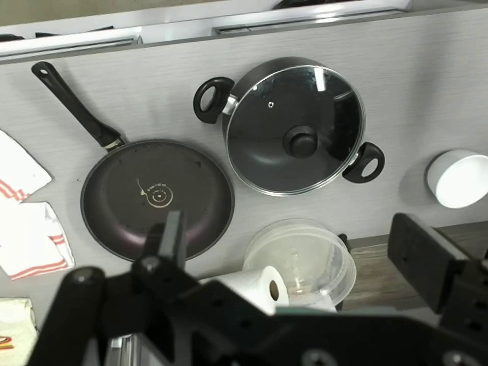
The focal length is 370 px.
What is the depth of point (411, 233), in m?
0.14
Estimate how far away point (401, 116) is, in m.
0.77
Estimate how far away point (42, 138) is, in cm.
71.1
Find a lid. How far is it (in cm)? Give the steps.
Location: (296, 127)
Endpoints: (232, 164), (359, 96)
Size in pixels = sqrt((359 - 232)^2 + (164 - 96)^2) = 144 px
Physical size: about 24.3 cm
Distance from the camera = focal length * physical size / size in pixels = 370 * 24.3 / 144 = 62.4 cm
